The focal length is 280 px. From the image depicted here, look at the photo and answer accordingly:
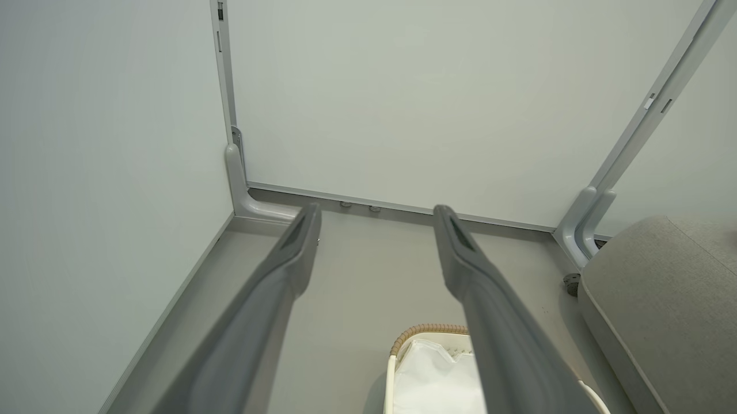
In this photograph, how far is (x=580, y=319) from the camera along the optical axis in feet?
2.351

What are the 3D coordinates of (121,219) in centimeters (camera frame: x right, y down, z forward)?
(-33.2, 0.2, 36.0)

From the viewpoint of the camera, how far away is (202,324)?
1.863 ft

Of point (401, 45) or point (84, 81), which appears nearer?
point (84, 81)

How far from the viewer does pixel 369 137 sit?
745 mm

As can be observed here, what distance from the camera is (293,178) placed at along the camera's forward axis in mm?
828

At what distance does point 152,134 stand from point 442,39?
1.918 ft

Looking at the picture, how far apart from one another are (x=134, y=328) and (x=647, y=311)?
877 mm

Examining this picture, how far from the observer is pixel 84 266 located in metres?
0.312

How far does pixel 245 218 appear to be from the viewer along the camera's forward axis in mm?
738

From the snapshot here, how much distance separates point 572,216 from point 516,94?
447 millimetres

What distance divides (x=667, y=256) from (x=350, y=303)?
63.1 centimetres

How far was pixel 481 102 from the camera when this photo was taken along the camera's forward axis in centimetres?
67.8

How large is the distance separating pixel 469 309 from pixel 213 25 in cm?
65.5

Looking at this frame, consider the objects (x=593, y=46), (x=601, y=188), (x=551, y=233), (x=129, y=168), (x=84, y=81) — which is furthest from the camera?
(x=551, y=233)

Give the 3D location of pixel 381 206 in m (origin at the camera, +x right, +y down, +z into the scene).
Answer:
(0.037, -0.039, 0.871)

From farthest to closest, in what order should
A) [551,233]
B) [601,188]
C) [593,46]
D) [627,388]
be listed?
[551,233]
[601,188]
[593,46]
[627,388]

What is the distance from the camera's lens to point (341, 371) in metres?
0.539

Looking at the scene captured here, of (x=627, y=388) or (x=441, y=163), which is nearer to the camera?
(x=627, y=388)

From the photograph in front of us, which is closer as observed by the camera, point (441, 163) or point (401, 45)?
point (401, 45)

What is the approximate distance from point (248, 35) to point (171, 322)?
643 mm

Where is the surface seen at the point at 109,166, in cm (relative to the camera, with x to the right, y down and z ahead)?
(-32.0, -6.4, 32.9)

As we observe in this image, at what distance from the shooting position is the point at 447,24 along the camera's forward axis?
0.585m
